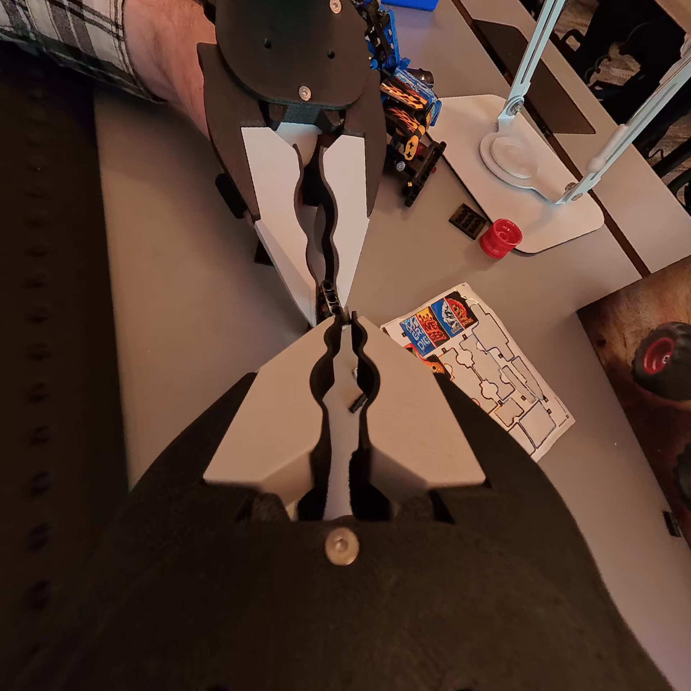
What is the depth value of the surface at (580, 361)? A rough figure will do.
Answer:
It's roughly 26 cm from the lens.
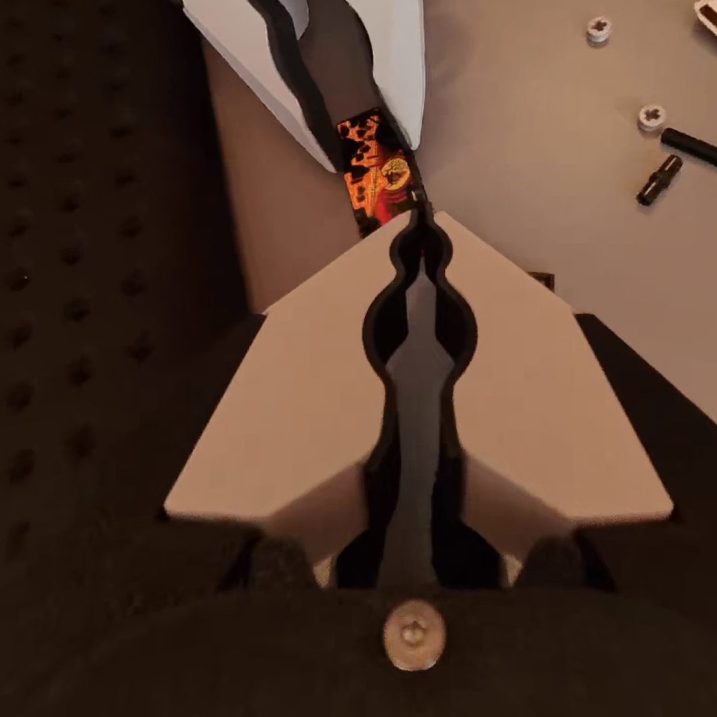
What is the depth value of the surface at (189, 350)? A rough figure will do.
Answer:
It's roughly 17 cm from the lens.
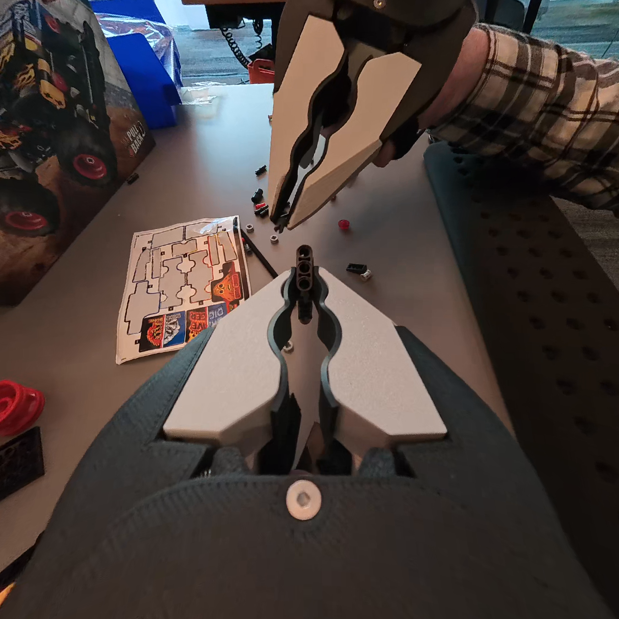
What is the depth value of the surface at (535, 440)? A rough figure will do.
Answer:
It's roughly 17 cm from the lens.
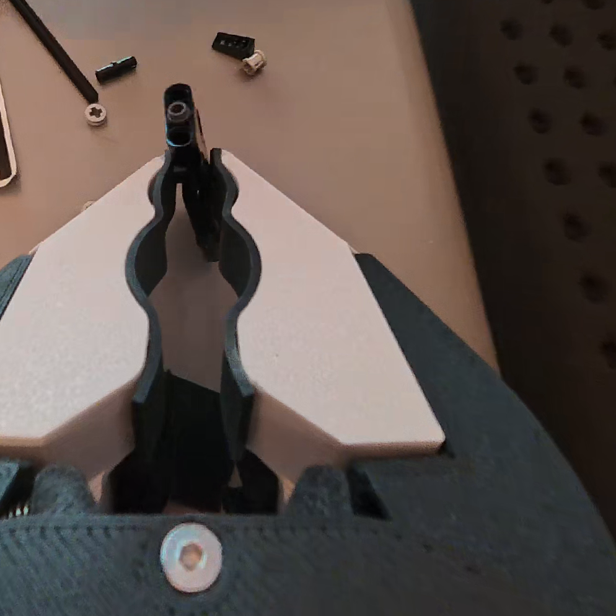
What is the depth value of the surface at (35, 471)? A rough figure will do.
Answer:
It's roughly 6 cm from the lens.
